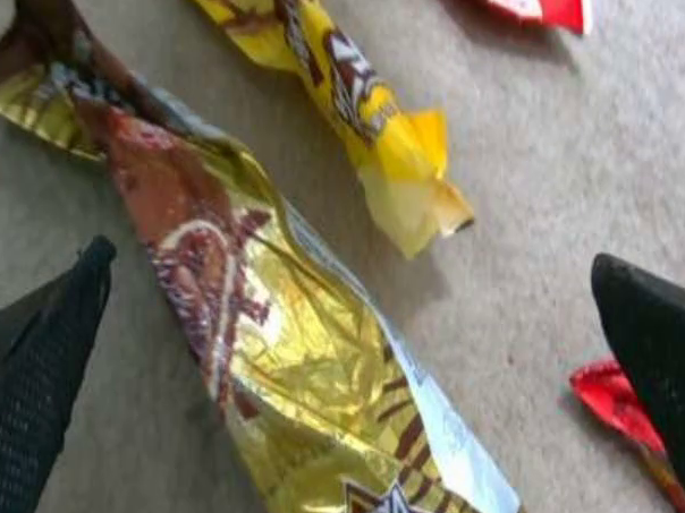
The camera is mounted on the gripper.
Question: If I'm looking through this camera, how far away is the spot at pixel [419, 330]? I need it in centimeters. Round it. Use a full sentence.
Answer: From where the picture was taken, the spot at pixel [419, 330] is about 19 centimeters away.

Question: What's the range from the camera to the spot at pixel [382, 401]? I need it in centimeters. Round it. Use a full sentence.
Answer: The spot at pixel [382, 401] appears at a camera distance of 13 centimeters.

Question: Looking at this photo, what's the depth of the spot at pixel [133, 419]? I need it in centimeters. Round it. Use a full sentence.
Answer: The range from the camera to the spot at pixel [133, 419] is 15 centimeters.

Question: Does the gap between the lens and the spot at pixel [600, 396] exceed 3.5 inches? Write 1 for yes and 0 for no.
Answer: 1

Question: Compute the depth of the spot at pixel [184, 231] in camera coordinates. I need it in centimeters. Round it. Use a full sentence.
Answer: The distance from the camera to the spot at pixel [184, 231] is 14 centimeters.

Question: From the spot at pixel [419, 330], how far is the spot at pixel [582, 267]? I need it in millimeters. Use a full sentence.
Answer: The distance separating the spot at pixel [419, 330] and the spot at pixel [582, 267] is roughly 89 millimeters.

